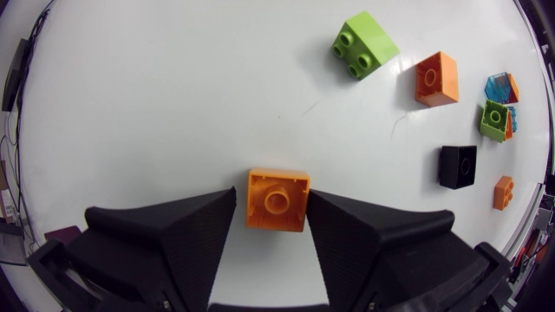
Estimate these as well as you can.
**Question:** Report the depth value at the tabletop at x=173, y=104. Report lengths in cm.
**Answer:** 12.5 cm

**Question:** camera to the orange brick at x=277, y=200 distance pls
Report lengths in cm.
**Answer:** 10.2 cm

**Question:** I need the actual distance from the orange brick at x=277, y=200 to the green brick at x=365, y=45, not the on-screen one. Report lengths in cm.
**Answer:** 9.6 cm

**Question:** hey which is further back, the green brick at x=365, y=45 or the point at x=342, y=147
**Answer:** the point at x=342, y=147

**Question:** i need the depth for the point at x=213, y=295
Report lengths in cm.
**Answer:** 12.7 cm

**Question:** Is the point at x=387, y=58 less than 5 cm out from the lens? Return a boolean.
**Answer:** false

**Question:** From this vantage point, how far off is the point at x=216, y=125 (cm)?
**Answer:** 12.3 cm

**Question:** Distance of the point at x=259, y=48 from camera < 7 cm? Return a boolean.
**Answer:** false

